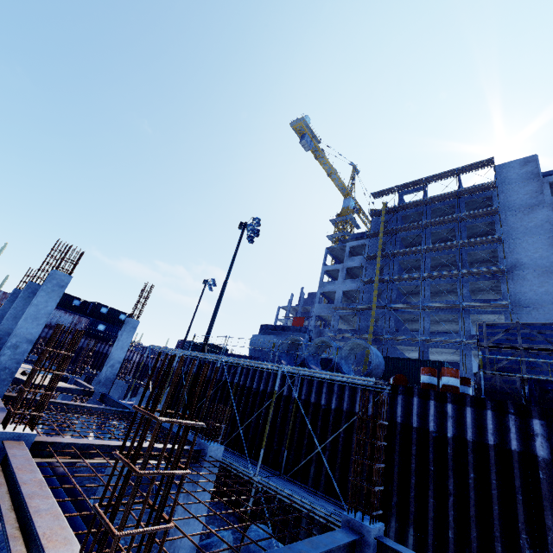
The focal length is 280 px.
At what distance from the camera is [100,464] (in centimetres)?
1422

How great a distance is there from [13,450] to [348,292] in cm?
4217

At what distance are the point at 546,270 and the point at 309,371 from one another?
3118cm

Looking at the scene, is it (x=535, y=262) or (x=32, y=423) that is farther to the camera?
(x=535, y=262)

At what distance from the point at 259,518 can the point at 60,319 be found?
121ft

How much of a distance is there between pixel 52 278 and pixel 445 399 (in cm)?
1401

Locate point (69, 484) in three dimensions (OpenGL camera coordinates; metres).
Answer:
(-7.60, -7.63, -10.16)

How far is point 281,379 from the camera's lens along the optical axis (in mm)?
13188

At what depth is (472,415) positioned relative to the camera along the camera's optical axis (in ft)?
27.3

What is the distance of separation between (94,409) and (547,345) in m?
15.9

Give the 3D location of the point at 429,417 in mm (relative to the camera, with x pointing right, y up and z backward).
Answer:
(4949, -4559, -8922)

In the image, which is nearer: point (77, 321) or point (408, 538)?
point (408, 538)

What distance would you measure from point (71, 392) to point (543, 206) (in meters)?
45.6

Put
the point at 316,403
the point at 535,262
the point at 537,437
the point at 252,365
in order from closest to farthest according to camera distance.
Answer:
the point at 537,437, the point at 316,403, the point at 252,365, the point at 535,262

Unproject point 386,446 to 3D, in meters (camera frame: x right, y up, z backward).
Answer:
(3.73, -5.75, -9.37)

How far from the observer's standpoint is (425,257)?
36344 mm

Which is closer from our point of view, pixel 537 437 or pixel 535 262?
pixel 537 437

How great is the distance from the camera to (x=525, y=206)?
31844 millimetres

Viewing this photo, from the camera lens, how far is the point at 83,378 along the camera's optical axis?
30891mm

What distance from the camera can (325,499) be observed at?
30.7 feet

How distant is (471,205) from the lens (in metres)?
37.8

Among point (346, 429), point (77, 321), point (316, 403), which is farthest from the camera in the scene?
point (77, 321)

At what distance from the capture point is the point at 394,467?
891 centimetres
